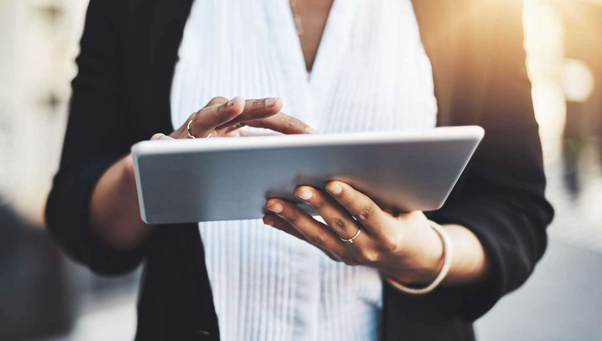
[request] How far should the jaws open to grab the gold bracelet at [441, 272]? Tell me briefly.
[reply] The gold bracelet at [441, 272] is roughly 2.3 inches across.
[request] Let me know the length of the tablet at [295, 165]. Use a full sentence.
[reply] The longest measurement of the tablet at [295, 165] is around 7.9 inches.
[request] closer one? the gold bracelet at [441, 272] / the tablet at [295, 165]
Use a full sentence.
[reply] Between the gold bracelet at [441, 272] and the tablet at [295, 165], the one that comes first in depth is the tablet.
